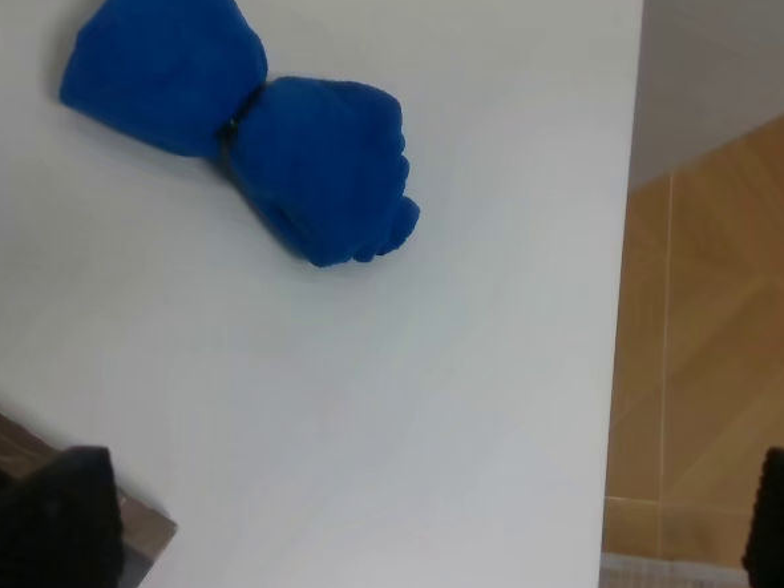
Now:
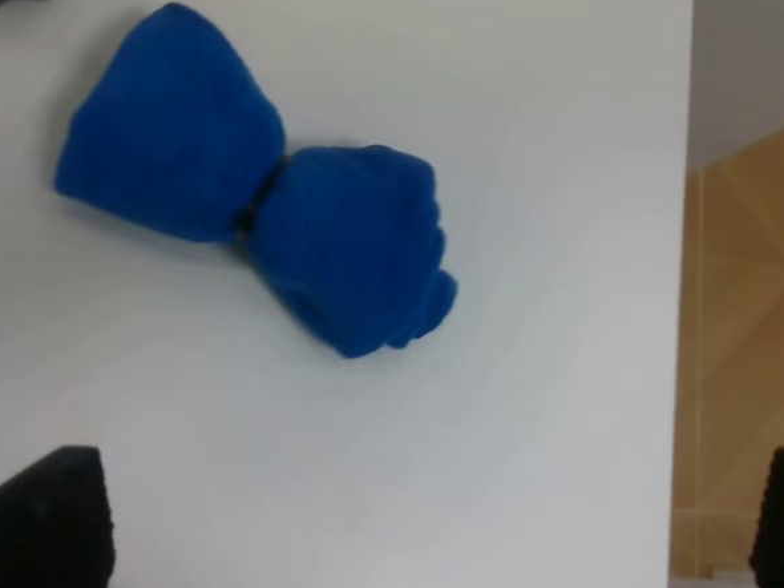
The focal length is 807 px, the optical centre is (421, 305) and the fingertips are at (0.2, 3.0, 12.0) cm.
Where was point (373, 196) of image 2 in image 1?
[345, 121]
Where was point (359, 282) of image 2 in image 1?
[329, 193]
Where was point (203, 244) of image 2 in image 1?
[190, 158]
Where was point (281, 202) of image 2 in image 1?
[260, 119]
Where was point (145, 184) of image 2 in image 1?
[140, 94]
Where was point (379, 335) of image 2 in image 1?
[346, 244]
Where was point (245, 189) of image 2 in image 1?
[227, 105]
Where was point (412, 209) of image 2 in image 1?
[379, 137]
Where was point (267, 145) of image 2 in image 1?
[249, 68]
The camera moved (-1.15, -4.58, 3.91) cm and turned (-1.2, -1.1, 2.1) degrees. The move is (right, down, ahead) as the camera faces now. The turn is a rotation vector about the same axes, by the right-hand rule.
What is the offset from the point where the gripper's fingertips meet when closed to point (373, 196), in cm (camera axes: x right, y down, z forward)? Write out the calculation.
Match in image 1: (345, 121)
Lens distortion: small
With the camera's turn undone = (345, 121) rotated by (1.2, 1.1, -2.1) degrees = (353, 106)
Shift in y = 106 − 196 = -90 px
Pixels from centre = 106 − 305 = -199 px
Depth = (focal length × move down − pixels from centre × move ahead) ÷ shift = (807 × (-4.58) − (-199) × 3.91) ÷ (-90) = (-3696.06 − (-778.09)) ÷ (-90) = -2917.97 ÷ (-90) = 32.4 cm
Right of the camera = (x − centre x) × depth ÷ focal length = (373 − 421) × 32.4 ÷ 807 = -1.9 cm
Down from the camera = (y − centre y) × depth ÷ focal length = (196 − 305) × 32.4 ÷ 807 = -4.4 cm
Offset = (right, down, depth) − fingertips = (-1.9, -4.4, 32.4) − (0.2, 3.0, 12.0) = (-2.1, -7.4, 20.4) cm
Between the fingers? no
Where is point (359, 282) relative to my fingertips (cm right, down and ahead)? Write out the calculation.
Match in image 1: (329, 193)
Lens distortion: small
With the camera's turn undone = (329, 193) rotated by (1.2, 1.1, -2.1) degrees = (340, 179)
Shift in y = 179 − 282 = -103 px
Pixels from centre = 179 − 305 = -126 px
Depth = (focal length × move down − pixels from centre × move ahead) ÷ shift = (807 × (-4.58) − (-126) × 3.91) ÷ (-103) = (-3696.06 − (-492.66)) ÷ (-103) = -3203.4 ÷ (-103) = 31.1 cm
Right of the camera = (x − centre x) × depth ÷ focal length = (359 − 421) × 31.1 ÷ 807 = -2.4 cm
Down from the camera = (y − centre y) × depth ÷ focal length = (282 − 305) × 31.1 ÷ 807 = -0.9 cm
Offset = (right, down, depth) − fingertips = (-2.4, -0.9, 31.1) − (0.2, 3.0, 12.0) = (-2.6, -3.9, 19.1) cm
Between the fingers? no
